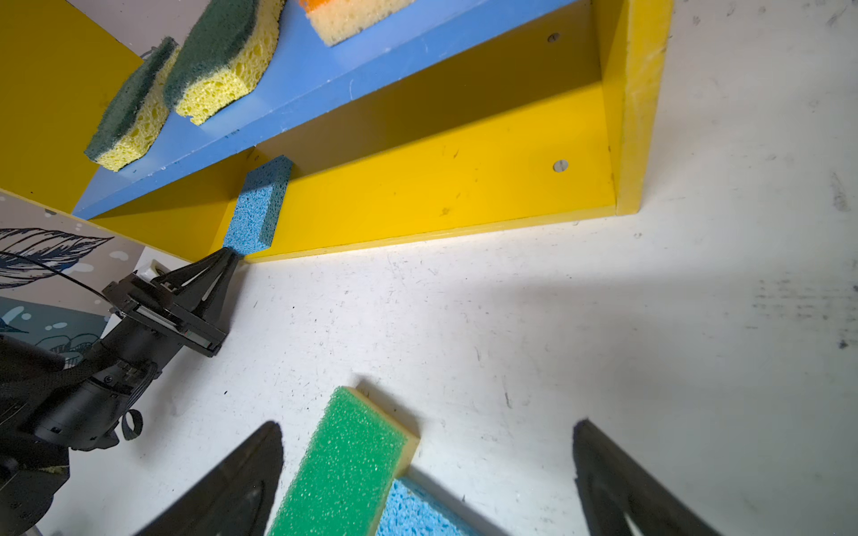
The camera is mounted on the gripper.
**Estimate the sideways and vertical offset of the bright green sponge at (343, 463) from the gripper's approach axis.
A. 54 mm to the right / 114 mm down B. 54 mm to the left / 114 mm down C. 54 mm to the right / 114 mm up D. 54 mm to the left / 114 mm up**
B. 54 mm to the left / 114 mm down

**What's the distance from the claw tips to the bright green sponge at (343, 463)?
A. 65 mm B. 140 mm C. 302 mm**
B. 140 mm

